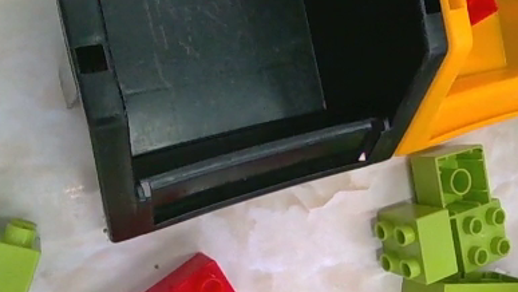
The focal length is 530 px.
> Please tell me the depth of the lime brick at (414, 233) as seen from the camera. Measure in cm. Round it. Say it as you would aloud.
twenty-four centimetres
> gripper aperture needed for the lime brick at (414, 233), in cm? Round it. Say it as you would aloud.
three centimetres
